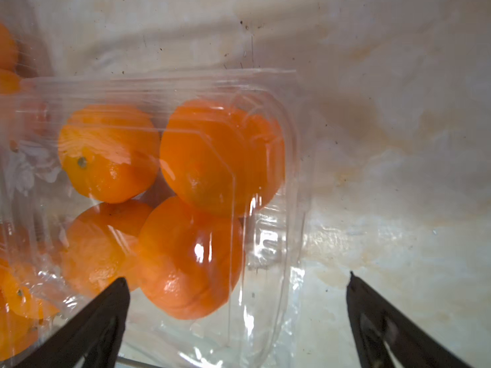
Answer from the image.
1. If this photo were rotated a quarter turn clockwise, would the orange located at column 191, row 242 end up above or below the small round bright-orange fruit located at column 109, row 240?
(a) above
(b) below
b
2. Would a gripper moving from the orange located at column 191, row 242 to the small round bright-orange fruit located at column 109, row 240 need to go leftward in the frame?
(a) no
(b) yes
b
